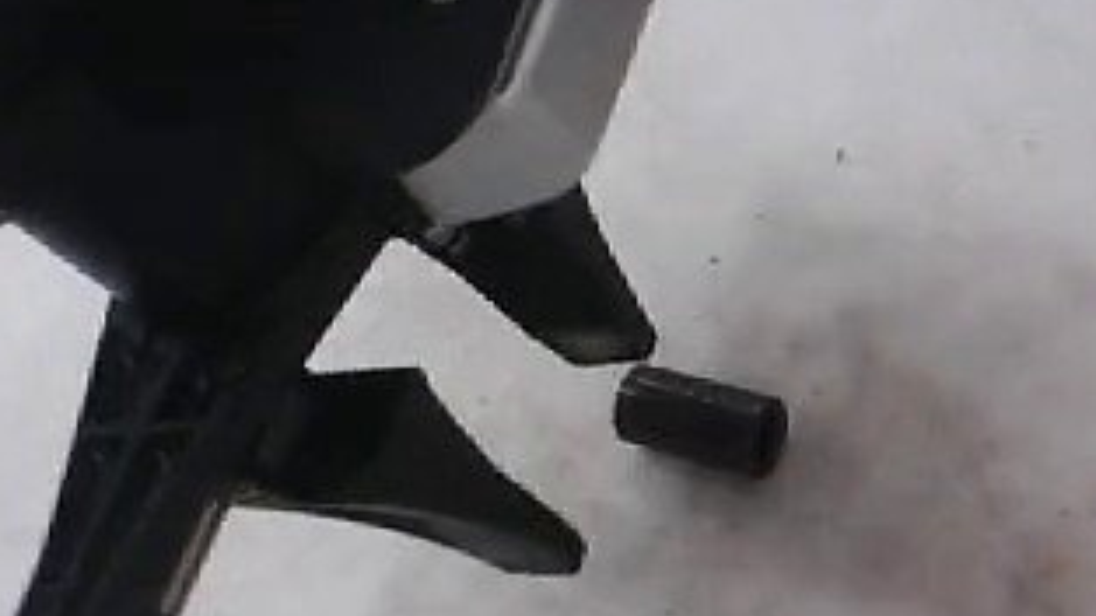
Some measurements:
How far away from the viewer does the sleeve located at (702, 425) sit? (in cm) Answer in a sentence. Looking through the camera, the sleeve located at (702, 425) is about 36.0 centimetres away.
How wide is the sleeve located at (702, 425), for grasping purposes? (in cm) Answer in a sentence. To grasp the sleeve located at (702, 425), the gripper must open about 1.9 centimetres.
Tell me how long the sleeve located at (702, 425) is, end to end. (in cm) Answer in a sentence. Based on the photo, the length of the sleeve located at (702, 425) is estimated at 3.7 centimetres.
